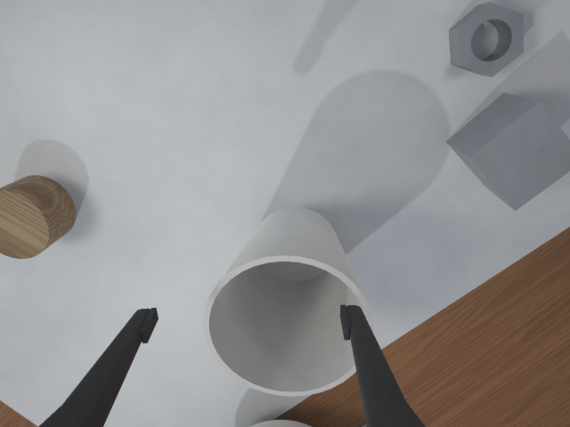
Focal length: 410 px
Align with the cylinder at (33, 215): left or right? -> left
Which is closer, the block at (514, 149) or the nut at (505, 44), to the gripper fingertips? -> the block
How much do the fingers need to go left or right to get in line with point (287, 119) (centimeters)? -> 1.5 centimeters right
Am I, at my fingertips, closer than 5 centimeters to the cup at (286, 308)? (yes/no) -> no
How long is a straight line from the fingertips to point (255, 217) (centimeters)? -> 11.3 centimeters
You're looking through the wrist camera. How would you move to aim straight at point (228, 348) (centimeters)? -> 1.5 centimeters left / 4.5 centimeters down
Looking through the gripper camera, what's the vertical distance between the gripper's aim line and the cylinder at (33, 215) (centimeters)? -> 0.3 centimeters up
